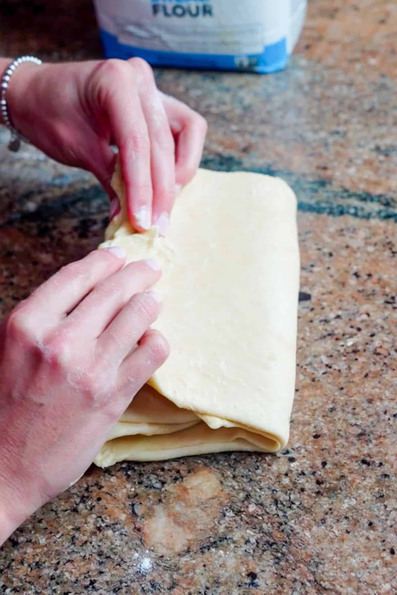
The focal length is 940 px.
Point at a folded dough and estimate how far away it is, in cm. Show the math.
Location: (216, 320)
Edges: (197, 453), (237, 172)
Size in pixels = sqrt((237 - 197)^2 + (453 - 172)^2) = 284 px
Physical size: about 17.5 cm
Depth = focal length * physical size / size in pixels = 940 * 17.5 / 284 = 57.9 cm
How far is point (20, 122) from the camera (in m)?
0.716
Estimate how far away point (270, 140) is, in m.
0.798
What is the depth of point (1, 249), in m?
0.708
